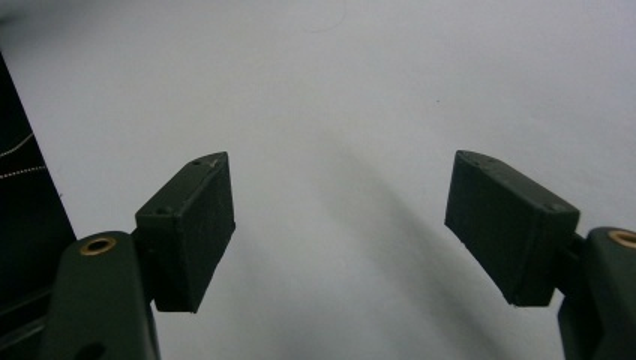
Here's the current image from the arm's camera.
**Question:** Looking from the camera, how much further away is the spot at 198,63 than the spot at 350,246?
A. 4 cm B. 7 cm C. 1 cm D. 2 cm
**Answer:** B

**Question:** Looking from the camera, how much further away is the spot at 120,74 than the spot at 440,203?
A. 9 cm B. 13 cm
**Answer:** A

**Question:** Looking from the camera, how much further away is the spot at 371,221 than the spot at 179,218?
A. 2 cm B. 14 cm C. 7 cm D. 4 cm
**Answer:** C

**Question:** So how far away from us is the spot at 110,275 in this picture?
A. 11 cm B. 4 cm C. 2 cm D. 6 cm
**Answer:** D

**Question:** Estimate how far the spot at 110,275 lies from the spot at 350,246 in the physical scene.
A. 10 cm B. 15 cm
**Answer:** A

